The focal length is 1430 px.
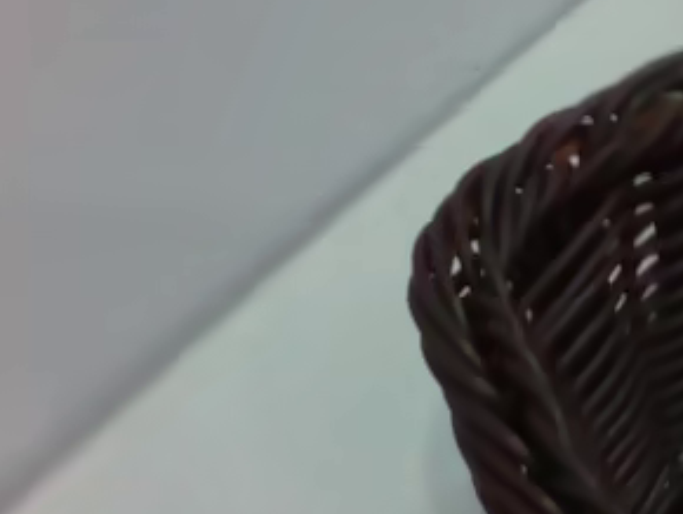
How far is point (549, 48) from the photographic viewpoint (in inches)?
18.36

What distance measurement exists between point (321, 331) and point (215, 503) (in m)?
0.060

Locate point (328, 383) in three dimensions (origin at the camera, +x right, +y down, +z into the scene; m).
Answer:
(-0.004, 0.036, 0.412)

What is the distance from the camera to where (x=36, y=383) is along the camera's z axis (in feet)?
1.419

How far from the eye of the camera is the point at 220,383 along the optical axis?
16.71 inches

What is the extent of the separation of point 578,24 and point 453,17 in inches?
1.81

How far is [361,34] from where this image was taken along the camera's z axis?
17.10 inches

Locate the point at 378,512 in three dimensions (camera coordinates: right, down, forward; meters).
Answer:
(0.010, 0.068, 0.382)

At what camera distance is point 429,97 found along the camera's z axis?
0.461 meters

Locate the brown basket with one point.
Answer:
[559, 479]

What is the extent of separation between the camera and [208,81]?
0.411m

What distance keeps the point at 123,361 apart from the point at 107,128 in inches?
3.24

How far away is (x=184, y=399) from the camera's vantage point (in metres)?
0.425

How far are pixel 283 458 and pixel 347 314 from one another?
0.050 meters

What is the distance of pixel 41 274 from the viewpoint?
41.6 cm
